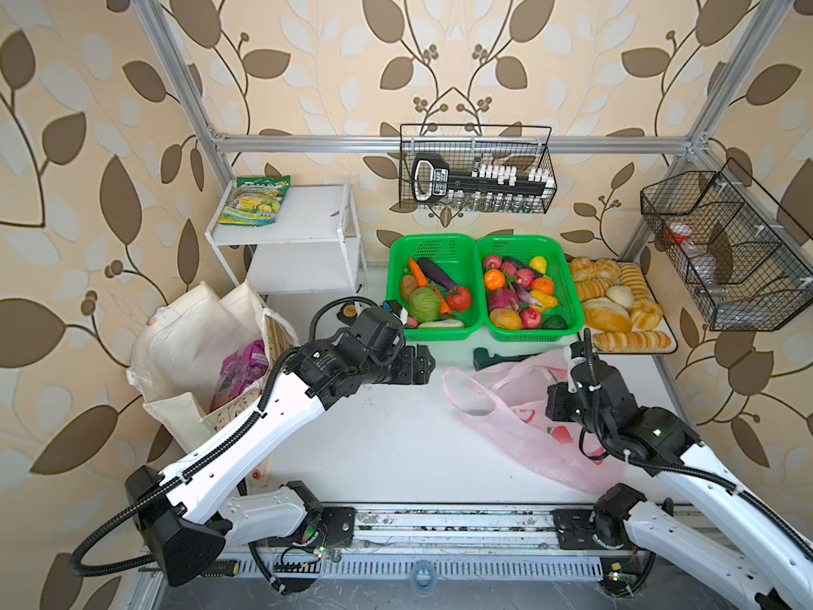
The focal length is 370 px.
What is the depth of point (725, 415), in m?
0.853
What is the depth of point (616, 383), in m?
0.548
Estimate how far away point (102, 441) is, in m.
0.650
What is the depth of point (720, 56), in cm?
80.0
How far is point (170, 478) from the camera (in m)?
0.404
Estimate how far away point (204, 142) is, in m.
0.917
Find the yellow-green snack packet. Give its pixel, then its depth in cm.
(254, 202), 85.5 cm
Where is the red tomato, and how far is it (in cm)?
(458, 300), 104.3 cm
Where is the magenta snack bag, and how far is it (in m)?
(235, 373), 0.841 m
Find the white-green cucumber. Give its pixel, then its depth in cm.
(447, 324), 102.3 cm
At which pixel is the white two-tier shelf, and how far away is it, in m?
(313, 243), 0.825 m
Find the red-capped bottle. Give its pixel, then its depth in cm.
(678, 233), 82.2 cm
